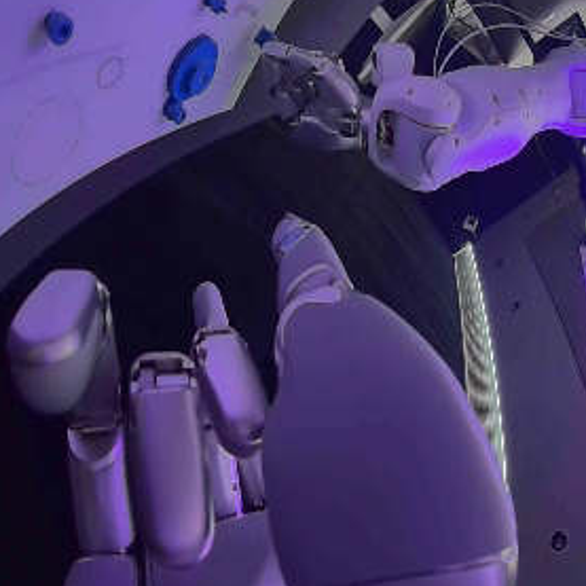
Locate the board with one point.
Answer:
(24, 26)

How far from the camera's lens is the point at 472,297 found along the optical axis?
84.75 inches

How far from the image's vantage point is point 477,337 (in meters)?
1.847

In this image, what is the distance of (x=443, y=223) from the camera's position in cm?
265.9

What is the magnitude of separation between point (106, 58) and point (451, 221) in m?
3.044

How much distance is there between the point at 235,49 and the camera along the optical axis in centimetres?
29.9

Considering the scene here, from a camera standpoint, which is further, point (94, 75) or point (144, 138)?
point (144, 138)

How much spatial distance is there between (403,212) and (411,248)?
0.990 ft

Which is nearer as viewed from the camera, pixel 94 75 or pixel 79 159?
pixel 94 75

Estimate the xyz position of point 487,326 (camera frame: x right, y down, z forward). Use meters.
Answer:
(1.431, 0.159, 1.811)

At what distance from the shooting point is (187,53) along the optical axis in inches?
8.85

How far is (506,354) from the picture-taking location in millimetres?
1511

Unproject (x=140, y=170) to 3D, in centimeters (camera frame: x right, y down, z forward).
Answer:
(-19.2, -13.0, 32.6)

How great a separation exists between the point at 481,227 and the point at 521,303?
1.108 metres

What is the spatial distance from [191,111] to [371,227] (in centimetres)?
149.2

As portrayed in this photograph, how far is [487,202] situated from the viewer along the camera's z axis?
243.6cm

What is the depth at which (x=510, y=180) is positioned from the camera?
7.483ft

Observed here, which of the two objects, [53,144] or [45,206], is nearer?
[53,144]
